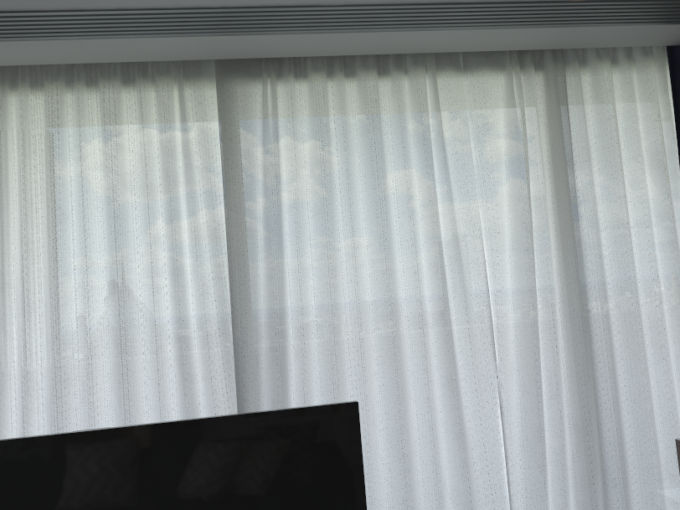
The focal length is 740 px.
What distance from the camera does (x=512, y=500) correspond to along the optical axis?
318 cm

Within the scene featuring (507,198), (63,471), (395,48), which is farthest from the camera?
(507,198)

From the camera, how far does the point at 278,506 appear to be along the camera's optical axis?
175 cm

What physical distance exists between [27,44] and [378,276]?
1.64m

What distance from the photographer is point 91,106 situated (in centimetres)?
311

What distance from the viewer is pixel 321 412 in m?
1.78

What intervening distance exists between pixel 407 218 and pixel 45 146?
1527 mm

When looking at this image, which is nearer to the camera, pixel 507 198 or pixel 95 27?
pixel 95 27

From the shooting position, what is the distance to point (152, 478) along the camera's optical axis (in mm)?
1719

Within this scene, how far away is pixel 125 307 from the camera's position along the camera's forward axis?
3013 millimetres

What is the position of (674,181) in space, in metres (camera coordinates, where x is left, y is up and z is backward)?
(-1.55, 0.34, -3.36)

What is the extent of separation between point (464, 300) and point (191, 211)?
1214 mm

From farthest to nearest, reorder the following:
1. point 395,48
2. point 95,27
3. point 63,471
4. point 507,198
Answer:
point 507,198, point 395,48, point 95,27, point 63,471

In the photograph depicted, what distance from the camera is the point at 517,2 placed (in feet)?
8.66

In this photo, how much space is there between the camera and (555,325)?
3.24 meters

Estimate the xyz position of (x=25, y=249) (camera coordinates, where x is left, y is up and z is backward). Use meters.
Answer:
(1.26, 0.02, -3.00)

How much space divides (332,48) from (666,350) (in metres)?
1.98

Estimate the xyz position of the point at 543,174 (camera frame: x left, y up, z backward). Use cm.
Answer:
(-91, 36, -327)

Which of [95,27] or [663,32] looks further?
[663,32]

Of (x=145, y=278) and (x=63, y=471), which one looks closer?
(x=63, y=471)

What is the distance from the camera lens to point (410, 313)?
3197 millimetres

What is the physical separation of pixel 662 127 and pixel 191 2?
2.24m

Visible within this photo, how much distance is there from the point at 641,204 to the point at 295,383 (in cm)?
175
